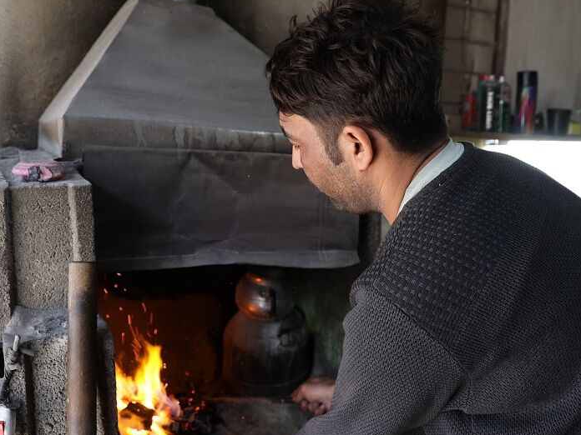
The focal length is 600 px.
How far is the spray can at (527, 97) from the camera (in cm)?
371.3
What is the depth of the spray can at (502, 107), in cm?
359.8
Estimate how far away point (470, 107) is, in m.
3.633
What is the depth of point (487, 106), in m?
3.547
